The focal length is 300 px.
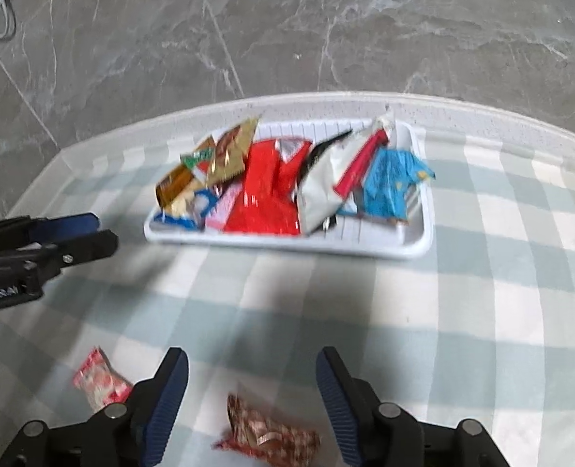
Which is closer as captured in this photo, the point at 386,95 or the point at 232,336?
the point at 232,336

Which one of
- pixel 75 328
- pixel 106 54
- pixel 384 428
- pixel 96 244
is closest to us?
pixel 384 428

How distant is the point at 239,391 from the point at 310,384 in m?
0.053

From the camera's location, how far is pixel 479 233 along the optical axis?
241mm

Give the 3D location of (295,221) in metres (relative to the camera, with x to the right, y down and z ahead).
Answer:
(0.007, -0.010, 0.255)

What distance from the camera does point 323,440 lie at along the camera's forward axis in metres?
0.160

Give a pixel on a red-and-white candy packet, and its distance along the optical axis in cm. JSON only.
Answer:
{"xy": [100, 381], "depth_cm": 19.6}

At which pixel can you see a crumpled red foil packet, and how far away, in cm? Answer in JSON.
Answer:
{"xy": [272, 436], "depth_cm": 15.1}

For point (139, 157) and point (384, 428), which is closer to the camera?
point (384, 428)

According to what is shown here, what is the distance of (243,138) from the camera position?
28.2cm

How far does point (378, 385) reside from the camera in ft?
0.583

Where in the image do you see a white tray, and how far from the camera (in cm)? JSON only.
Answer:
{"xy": [290, 243], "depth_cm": 23.9}

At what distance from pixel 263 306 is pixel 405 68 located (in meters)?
0.310

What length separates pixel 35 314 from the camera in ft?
0.923

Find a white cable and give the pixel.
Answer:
(9, 21)

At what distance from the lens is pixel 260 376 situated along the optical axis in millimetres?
198

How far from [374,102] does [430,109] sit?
0.070 meters

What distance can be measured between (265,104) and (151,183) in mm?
199

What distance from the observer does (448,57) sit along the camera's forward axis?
0.858ft

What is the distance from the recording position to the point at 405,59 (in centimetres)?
28.4

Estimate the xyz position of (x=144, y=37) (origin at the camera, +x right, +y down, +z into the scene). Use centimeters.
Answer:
(-18.3, -28.5, 31.2)
